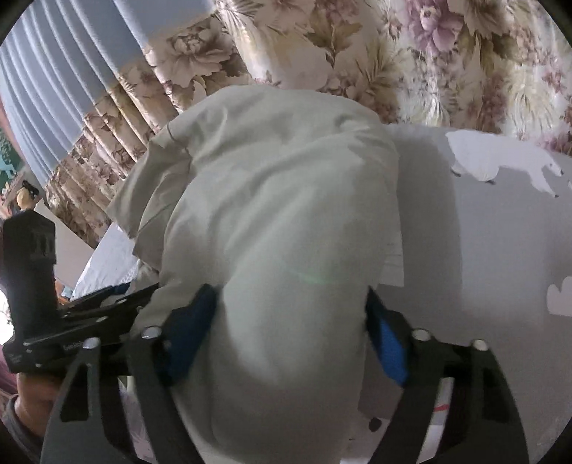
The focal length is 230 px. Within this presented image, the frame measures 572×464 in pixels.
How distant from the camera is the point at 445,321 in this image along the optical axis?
11.1 centimetres

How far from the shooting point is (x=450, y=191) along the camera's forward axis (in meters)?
0.163

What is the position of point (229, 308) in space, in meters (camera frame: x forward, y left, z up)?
(0.105, 0.028, -0.038)

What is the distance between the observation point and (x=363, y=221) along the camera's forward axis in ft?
0.360

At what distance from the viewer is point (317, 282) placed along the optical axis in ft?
0.319

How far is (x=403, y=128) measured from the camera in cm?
23.5

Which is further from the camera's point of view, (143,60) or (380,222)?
(143,60)

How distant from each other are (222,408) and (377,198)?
0.132m

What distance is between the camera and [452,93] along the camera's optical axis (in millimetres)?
220

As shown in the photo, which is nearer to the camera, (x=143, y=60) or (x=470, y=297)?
(x=470, y=297)

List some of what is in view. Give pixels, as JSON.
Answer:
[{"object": "floral curtain", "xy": [432, 50]}]

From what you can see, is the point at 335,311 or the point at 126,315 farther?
the point at 126,315

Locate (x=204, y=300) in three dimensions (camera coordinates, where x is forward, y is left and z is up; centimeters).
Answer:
(10.2, 4.0, -3.3)

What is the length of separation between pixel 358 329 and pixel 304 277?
0.036 metres

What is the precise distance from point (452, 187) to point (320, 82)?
9.40 inches

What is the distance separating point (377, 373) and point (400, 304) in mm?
48

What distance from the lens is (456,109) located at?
0.776 ft

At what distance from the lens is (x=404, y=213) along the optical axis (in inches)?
6.69
